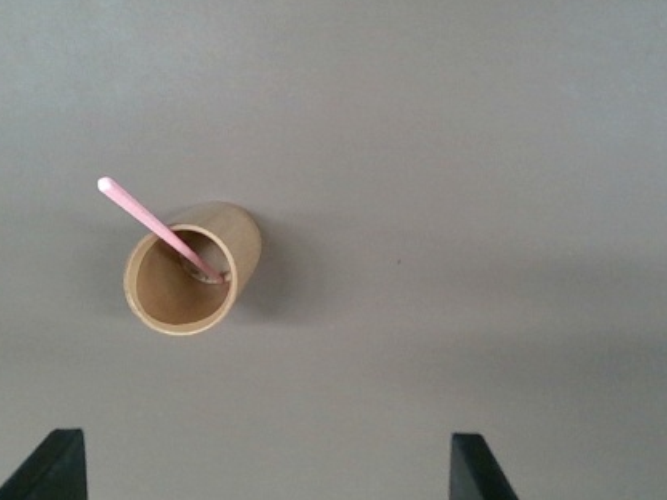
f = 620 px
**Question:** teleop check: sideways distance from claw to the pink chopstick? I need it in metres. A rough figure will do.
**Answer:** Left: 0.09 meters

**Question:** How far must the fingertips go to be at the cup? I need it in metres. A rough figure will do.
**Answer:** About 0.34 meters

**Question:** From what the wrist cam shows, up or down to be dead-on the pink chopstick?
**Answer:** Up

